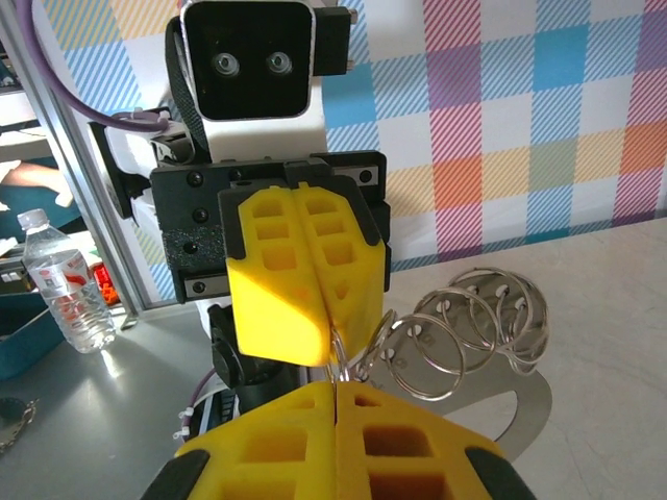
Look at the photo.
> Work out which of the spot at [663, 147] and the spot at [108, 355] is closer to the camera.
The spot at [108, 355].
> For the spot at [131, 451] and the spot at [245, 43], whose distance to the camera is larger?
The spot at [131, 451].
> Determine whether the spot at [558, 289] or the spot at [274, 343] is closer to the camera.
The spot at [274, 343].
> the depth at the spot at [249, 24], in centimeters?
13 cm.
